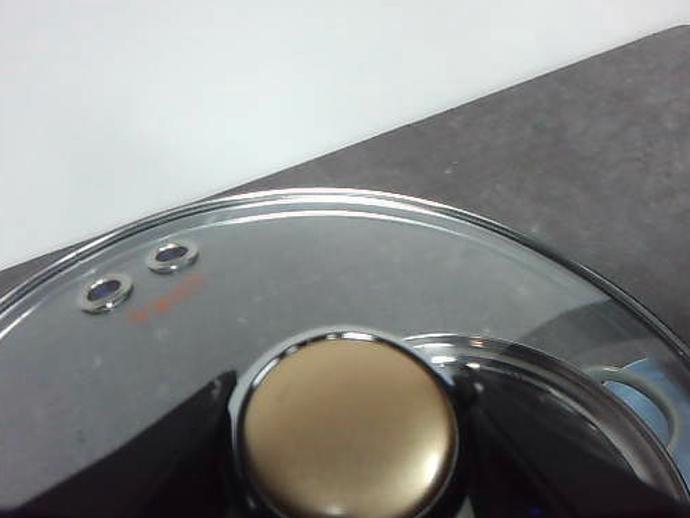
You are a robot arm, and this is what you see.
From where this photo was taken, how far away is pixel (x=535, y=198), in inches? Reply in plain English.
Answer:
About 29.7 inches from the camera.
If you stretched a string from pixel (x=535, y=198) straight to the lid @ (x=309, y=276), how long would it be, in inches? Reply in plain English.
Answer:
Roughly 24.4 inches in a straight line.
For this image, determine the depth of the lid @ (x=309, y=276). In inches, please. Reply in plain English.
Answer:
Its depth is about 7.4 inches.
